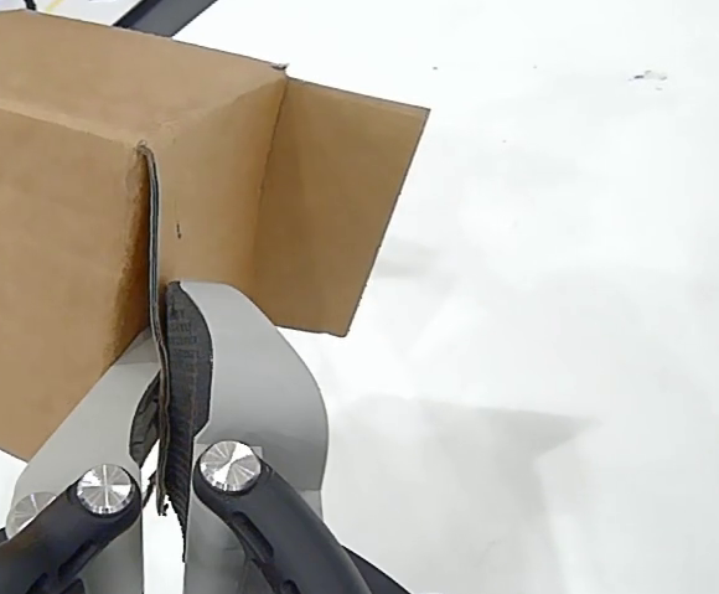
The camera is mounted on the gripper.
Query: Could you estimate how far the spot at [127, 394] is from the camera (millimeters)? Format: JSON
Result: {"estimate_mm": 99}
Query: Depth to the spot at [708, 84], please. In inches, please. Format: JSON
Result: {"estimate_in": 12.2}
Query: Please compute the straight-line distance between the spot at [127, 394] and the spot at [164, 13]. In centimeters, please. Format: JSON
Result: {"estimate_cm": 131.5}
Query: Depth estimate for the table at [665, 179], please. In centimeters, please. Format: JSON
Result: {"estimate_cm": 29.3}
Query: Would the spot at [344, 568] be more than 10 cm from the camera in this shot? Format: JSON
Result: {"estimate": false}
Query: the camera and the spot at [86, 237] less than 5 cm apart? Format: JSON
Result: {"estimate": false}
